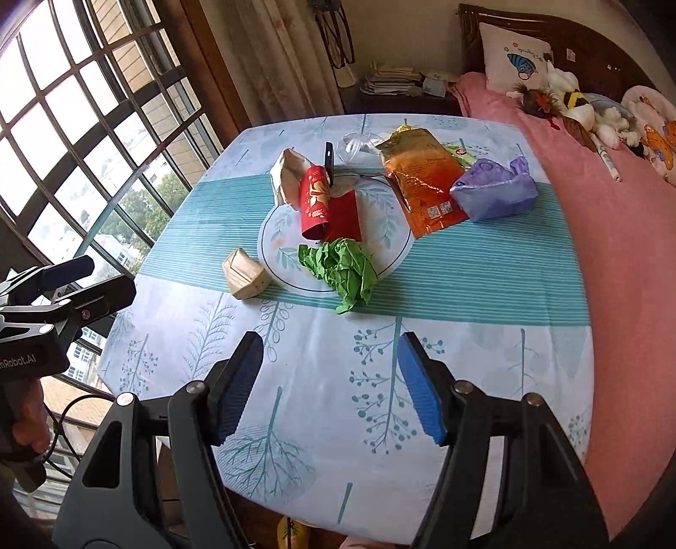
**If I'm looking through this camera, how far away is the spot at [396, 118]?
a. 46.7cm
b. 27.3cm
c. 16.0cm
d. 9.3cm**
a

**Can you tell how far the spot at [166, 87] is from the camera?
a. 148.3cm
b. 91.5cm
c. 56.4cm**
c

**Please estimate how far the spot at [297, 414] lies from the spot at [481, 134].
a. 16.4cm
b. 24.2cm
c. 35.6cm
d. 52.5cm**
d

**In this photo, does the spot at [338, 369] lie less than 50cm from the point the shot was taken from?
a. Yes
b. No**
a

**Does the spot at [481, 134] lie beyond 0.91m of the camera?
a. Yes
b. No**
b

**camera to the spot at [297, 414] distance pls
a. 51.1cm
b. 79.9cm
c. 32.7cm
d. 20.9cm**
d

